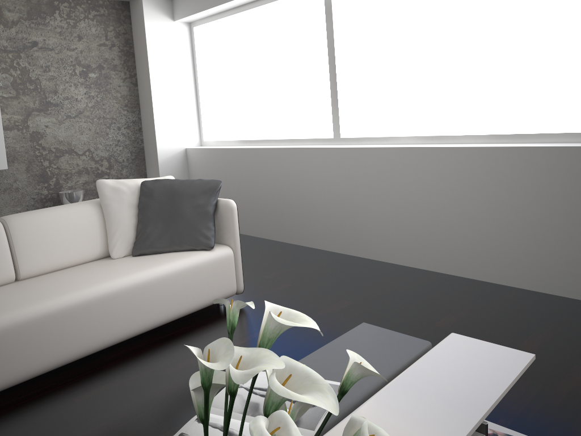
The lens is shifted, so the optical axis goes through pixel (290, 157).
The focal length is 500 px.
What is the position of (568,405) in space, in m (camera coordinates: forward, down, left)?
(1.88, 0.93, -1.04)

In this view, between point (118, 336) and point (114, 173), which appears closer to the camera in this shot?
point (118, 336)

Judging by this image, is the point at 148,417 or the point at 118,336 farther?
the point at 118,336

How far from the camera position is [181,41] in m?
5.54

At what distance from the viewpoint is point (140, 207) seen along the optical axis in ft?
10.3

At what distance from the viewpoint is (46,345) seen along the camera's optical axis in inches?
90.0

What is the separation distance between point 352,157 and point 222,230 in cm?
125

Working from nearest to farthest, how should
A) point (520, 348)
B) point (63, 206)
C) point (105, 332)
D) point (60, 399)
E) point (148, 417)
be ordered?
point (148, 417) < point (60, 399) < point (520, 348) < point (105, 332) < point (63, 206)

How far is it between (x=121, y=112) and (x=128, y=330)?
326cm

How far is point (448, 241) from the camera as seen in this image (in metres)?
3.37

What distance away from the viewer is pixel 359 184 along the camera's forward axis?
12.7ft

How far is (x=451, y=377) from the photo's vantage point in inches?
61.1

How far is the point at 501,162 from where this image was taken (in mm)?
3049

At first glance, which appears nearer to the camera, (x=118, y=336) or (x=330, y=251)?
(x=118, y=336)

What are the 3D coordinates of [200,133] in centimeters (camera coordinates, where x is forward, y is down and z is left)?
(571, -28, 103)

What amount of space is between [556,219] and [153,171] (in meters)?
3.99

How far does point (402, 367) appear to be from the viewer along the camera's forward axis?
1650mm

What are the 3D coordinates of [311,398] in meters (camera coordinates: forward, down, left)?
(0.83, 0.40, -0.03)

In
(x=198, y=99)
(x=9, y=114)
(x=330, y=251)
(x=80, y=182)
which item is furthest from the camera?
(x=198, y=99)

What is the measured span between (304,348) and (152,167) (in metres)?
3.46

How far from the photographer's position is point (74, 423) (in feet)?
6.55

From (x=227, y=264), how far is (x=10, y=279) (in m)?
1.18

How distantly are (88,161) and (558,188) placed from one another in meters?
4.26
